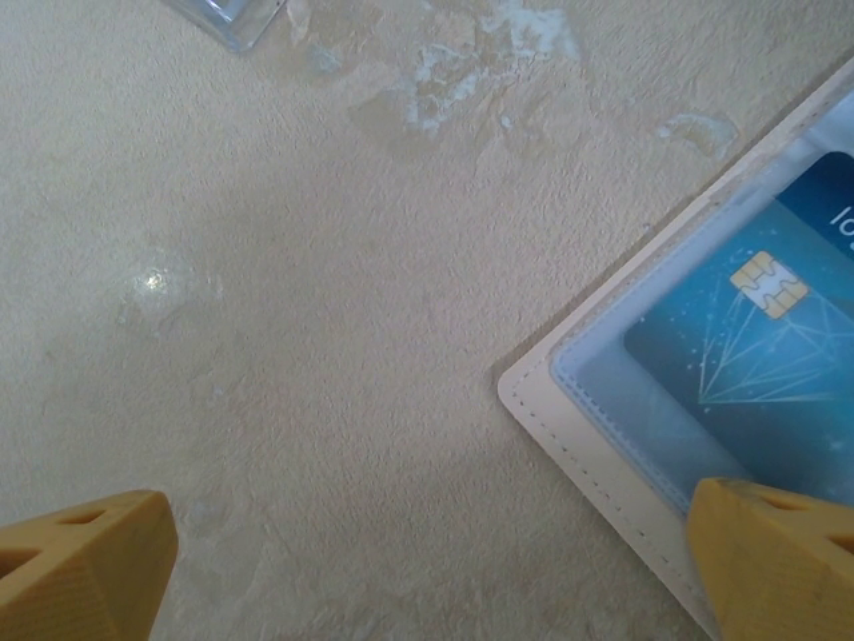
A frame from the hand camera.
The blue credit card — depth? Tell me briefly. Looks like 0.096 m.
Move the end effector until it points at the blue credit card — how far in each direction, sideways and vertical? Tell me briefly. Roughly 0.060 m right and 0.025 m up.
